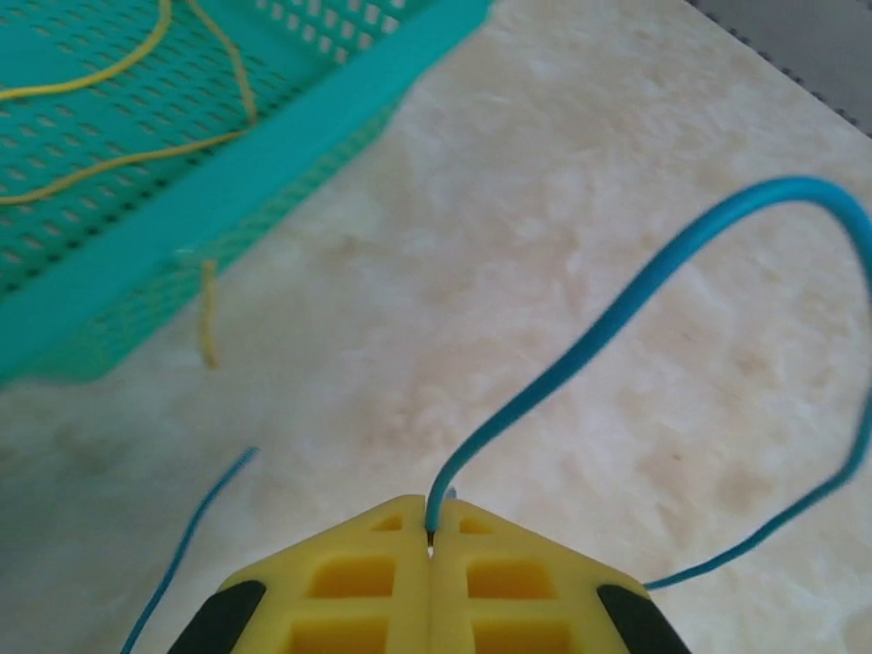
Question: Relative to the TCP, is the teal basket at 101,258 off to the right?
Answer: No.

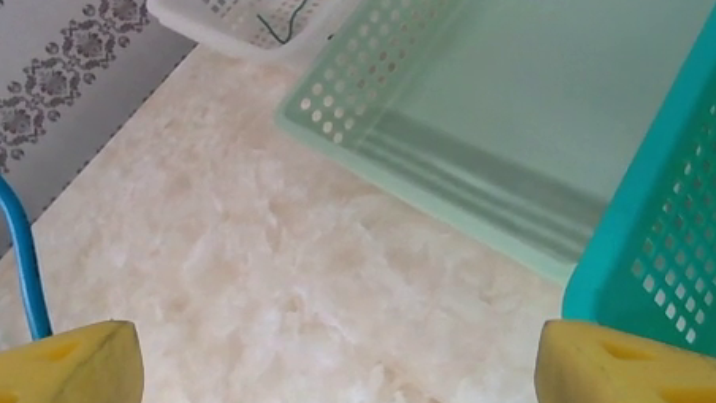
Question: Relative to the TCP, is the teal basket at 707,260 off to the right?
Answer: Yes.

